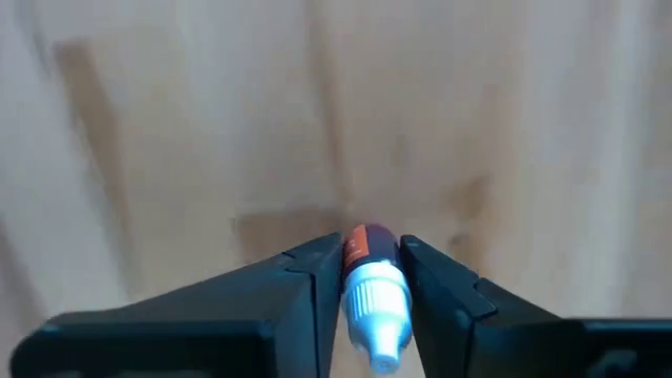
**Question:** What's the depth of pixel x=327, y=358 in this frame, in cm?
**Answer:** 8 centimeters.

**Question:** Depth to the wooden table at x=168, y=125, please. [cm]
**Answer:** 11 centimeters.

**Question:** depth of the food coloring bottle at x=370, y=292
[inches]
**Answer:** 3 inches.

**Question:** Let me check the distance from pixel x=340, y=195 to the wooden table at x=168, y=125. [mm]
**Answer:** 63 millimeters.

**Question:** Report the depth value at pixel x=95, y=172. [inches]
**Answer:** 5 inches.

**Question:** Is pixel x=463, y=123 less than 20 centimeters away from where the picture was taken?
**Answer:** Yes.

